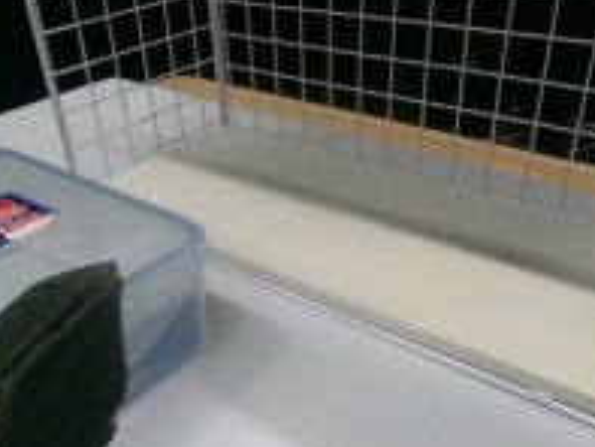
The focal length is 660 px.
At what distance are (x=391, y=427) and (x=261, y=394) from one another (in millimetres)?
63

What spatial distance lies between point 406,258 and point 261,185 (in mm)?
134

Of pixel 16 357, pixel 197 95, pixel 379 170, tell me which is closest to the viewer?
pixel 16 357

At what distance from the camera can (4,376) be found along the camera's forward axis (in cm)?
6.6

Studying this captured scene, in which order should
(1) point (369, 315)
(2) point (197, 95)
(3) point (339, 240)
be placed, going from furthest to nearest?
1. (2) point (197, 95)
2. (3) point (339, 240)
3. (1) point (369, 315)

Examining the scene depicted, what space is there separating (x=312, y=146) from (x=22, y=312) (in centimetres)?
45.6

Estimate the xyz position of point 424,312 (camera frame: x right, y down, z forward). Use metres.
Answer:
(0.065, 0.046, 0.330)

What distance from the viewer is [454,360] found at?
312mm

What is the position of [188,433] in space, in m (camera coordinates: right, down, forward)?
(-0.047, 0.092, 0.283)

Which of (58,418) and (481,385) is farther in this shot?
(481,385)

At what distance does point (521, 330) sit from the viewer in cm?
31.4

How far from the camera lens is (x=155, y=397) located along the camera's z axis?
0.304 metres

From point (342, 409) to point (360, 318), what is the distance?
6.3cm

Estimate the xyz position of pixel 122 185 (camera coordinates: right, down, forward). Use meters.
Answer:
(-0.125, -0.026, 0.476)

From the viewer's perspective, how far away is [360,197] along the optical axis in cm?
44.2

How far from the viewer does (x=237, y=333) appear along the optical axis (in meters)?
0.343

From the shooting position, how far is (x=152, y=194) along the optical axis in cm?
46.1

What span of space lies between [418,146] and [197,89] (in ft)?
0.949

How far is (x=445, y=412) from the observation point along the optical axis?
0.287 m

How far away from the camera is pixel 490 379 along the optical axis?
0.984 ft

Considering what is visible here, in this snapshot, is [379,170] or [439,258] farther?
[379,170]

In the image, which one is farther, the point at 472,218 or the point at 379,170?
the point at 379,170

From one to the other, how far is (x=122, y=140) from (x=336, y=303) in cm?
31.3
